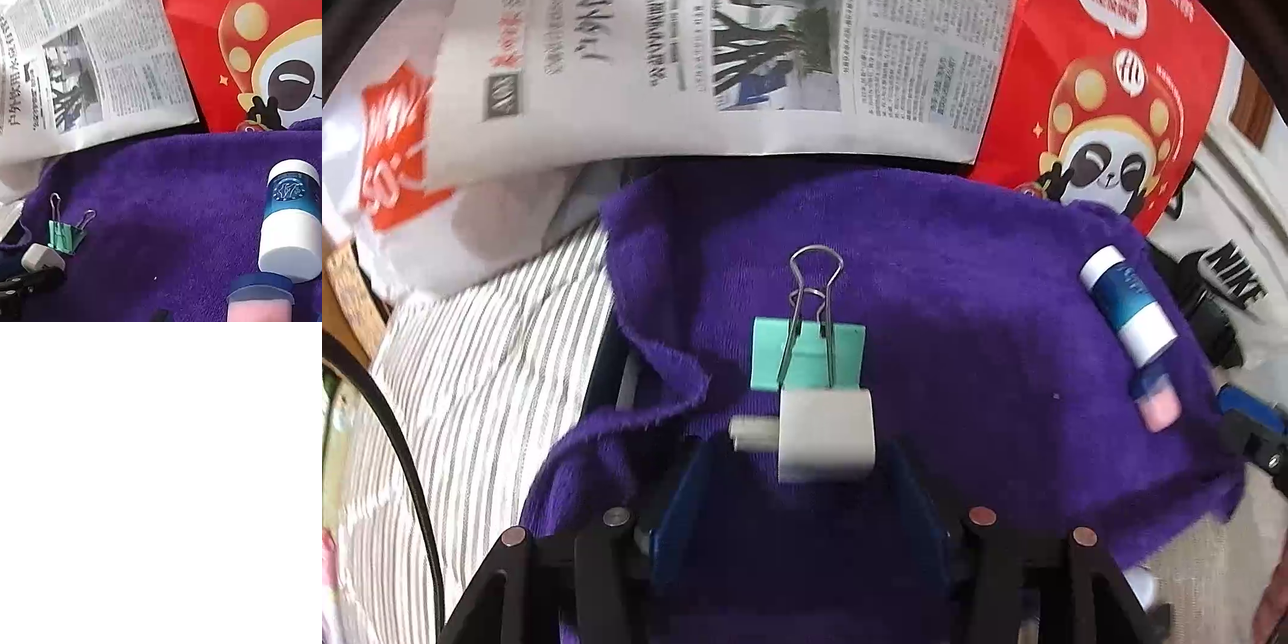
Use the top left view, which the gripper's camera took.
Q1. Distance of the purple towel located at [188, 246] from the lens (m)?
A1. Somewhere near 0.219 m.

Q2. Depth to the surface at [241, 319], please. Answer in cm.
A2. About 13.9 cm from the camera.

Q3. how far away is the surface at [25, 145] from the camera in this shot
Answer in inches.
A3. The surface at [25, 145] sits about 13.1 in away.

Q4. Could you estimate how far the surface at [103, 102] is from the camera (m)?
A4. The camera is 0.313 m from the surface at [103, 102].

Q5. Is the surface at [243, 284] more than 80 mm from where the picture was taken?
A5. yes

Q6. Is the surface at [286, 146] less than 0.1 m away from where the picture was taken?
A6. no

